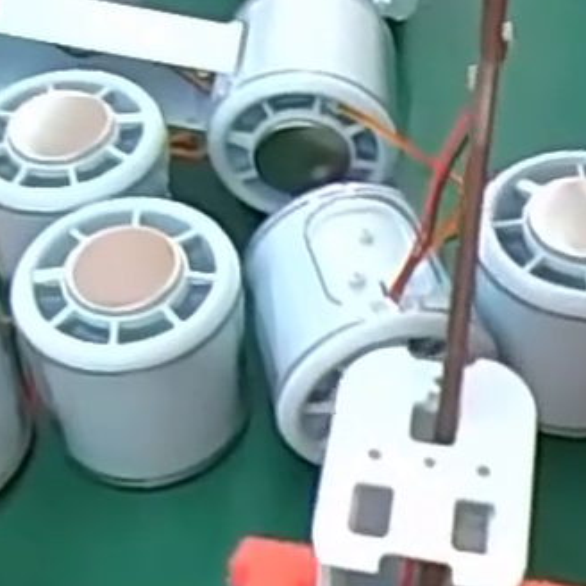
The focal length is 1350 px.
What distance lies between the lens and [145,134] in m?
0.38

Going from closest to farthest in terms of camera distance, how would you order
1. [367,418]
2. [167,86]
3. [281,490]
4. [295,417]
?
[367,418] → [295,417] → [281,490] → [167,86]

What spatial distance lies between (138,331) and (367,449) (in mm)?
168

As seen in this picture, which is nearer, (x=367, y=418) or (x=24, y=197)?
(x=367, y=418)

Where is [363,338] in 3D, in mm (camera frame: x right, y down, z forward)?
(17, 11, 324)

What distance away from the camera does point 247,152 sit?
0.41m

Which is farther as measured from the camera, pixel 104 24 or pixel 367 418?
pixel 104 24

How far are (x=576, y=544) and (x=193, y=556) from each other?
0.10 meters

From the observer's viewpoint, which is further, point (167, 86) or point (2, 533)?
point (167, 86)

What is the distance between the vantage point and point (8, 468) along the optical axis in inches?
14.44

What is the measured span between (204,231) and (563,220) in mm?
92

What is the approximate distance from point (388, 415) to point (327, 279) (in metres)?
0.17

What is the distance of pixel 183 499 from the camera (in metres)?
0.37

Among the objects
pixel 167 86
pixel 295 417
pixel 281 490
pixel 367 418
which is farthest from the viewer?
pixel 167 86

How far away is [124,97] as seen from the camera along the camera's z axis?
0.39m

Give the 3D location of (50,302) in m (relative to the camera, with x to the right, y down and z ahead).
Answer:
(-0.062, 0.002, 0.347)

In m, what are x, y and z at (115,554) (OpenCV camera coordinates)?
(-0.047, 0.069, 0.364)

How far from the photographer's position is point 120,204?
358 mm

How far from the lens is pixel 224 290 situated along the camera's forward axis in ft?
1.11

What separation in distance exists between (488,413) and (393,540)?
0.02m

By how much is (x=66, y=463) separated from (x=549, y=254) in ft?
0.47

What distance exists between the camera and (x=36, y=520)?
0.37 metres

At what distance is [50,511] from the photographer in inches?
14.46
